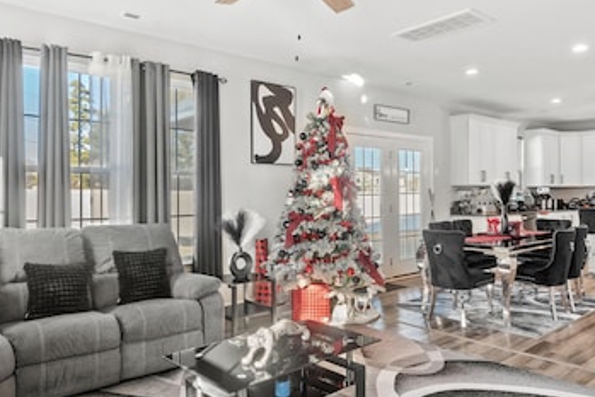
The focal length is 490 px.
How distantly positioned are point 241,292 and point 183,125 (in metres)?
1.77

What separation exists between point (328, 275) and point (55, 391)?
2500 mm

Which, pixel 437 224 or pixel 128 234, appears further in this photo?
pixel 437 224

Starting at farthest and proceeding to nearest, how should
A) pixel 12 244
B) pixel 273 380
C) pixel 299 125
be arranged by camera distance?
pixel 299 125, pixel 12 244, pixel 273 380

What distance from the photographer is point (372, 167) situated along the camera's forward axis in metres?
6.69

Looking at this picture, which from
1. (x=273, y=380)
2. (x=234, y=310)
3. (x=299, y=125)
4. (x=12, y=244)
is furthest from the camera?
(x=299, y=125)

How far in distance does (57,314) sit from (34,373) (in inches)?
16.5

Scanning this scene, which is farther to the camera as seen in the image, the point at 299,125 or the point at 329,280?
the point at 299,125

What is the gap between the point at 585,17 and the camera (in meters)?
4.00

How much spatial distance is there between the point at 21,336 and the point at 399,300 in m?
3.88

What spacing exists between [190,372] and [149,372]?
39.7 inches

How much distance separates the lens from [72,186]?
162 inches

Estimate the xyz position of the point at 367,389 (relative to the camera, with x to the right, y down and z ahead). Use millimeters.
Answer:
(452, 1225, 3160)

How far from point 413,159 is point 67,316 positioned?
5382 mm

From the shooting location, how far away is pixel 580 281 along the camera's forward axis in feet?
18.4

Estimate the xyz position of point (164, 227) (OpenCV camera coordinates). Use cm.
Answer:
(-110, 24, 412)

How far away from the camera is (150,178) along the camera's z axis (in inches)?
172

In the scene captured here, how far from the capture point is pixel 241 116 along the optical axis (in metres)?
5.16

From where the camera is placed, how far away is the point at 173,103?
4.76m

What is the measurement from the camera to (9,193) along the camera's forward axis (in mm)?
3725

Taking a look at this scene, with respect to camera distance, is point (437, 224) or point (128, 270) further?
point (437, 224)

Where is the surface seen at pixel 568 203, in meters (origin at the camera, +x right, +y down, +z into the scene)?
(5.39, 0.10, 9.62)

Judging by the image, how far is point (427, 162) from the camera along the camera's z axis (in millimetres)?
7471
